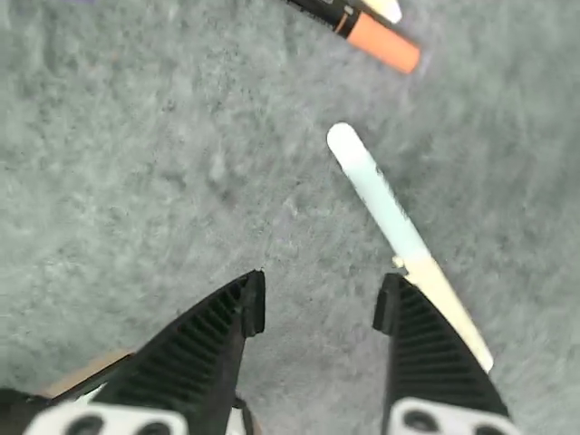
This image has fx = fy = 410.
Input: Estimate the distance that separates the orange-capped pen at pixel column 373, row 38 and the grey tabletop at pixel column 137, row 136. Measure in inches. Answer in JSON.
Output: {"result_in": 3.9}
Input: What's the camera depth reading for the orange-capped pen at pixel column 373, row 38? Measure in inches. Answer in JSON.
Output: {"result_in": 5.7}
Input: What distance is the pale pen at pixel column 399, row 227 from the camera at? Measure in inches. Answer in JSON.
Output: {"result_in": 7.0}
